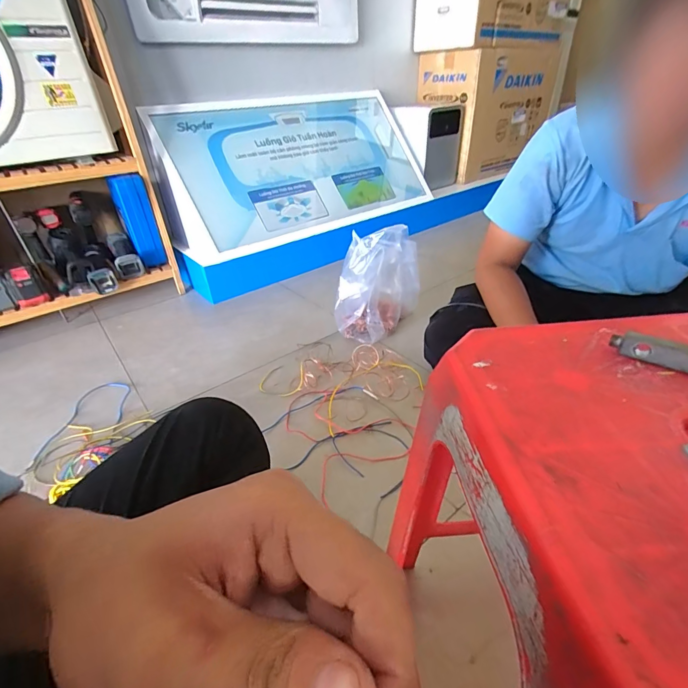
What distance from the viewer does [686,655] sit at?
0.13 metres

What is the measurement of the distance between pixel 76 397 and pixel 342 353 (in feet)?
2.25

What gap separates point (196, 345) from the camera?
114.1 centimetres

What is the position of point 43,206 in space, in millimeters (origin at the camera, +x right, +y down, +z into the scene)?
(-1030, -473, 1314)

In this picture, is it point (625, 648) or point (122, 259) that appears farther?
point (122, 259)

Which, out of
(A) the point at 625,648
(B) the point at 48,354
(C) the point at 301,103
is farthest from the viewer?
(C) the point at 301,103

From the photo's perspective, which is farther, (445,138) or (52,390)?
(445,138)

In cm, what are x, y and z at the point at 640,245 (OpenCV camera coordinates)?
(60.7, -20.1, 78.3)

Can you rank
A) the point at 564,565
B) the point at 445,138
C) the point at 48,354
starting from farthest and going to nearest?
the point at 445,138 → the point at 48,354 → the point at 564,565

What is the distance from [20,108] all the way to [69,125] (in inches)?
4.25

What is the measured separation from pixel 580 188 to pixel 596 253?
0.519 feet

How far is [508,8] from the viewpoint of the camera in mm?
1829

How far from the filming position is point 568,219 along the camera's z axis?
812 mm

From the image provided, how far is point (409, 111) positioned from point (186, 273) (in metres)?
1.30

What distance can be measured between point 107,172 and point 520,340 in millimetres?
1340

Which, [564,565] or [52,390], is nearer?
[564,565]

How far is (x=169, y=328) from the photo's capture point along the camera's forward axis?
1204 mm

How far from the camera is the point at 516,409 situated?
0.23 m

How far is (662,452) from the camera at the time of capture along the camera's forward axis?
0.661ft

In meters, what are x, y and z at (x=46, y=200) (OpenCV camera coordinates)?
(-1.013, -0.490, 1.304)

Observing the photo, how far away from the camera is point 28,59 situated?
0.97 m

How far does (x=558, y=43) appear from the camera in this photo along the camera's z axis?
7.070 ft

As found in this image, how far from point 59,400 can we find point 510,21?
8.130 feet
